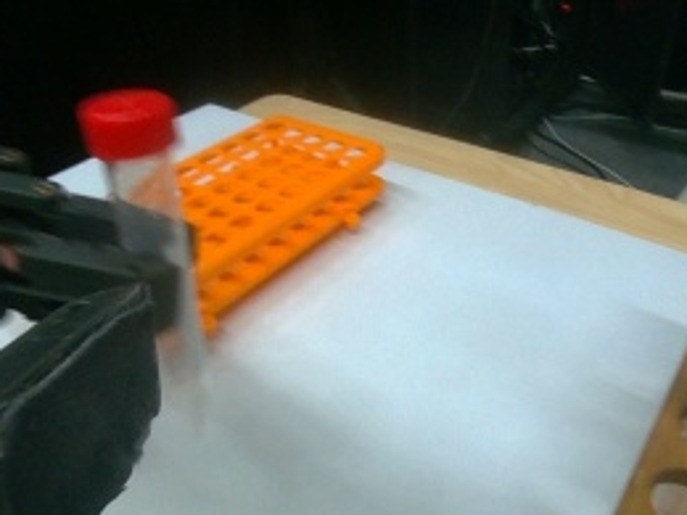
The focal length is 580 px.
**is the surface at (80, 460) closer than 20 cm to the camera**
Yes

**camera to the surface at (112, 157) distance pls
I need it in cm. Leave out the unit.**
13.6

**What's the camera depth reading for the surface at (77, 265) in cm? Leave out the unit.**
14.7

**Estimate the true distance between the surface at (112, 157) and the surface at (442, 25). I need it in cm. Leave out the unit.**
150.8

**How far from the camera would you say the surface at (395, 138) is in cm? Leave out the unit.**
59.4

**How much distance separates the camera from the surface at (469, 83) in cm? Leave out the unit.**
155.0

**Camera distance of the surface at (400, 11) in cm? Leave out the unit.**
152.3

